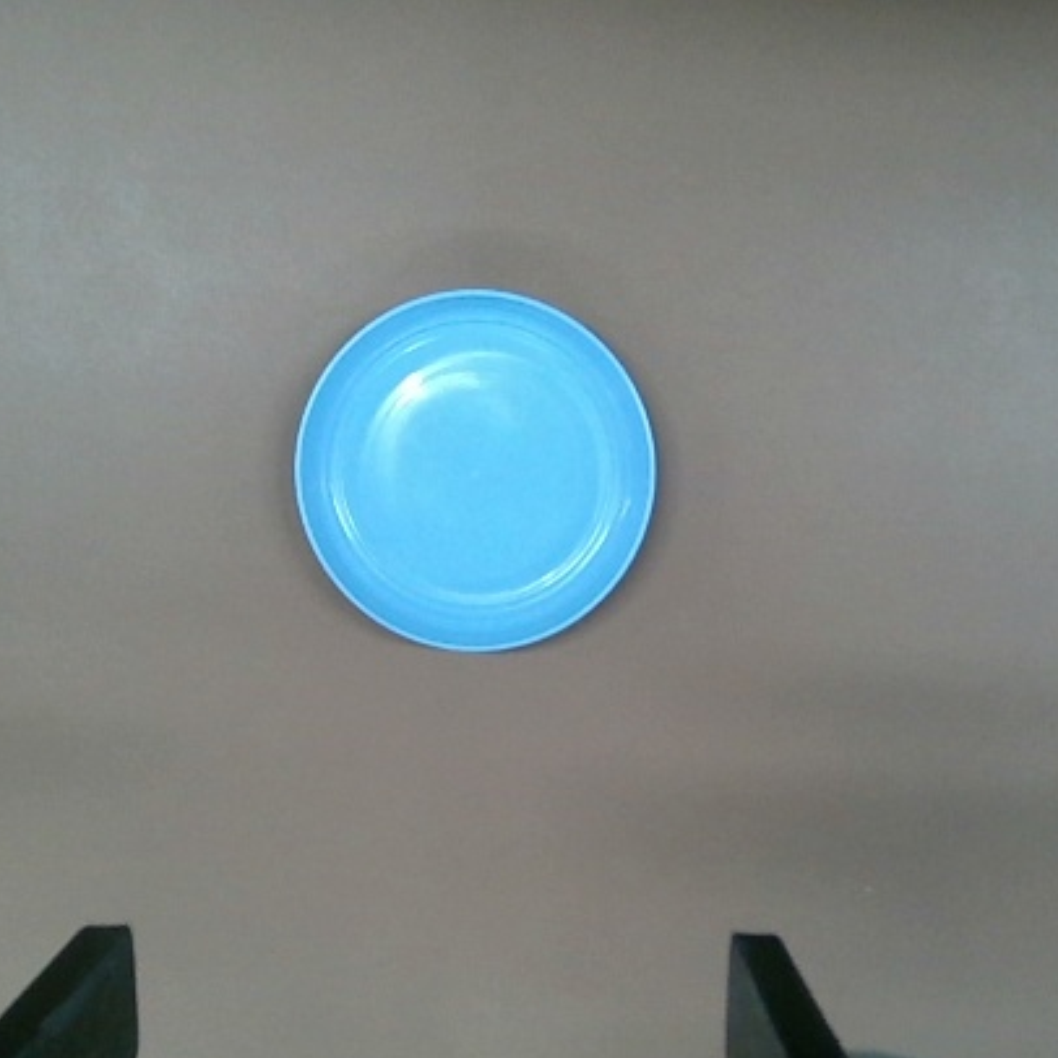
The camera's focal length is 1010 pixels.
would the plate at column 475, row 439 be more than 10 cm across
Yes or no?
Yes
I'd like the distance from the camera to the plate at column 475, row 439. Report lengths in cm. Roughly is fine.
Looks like 57 cm.
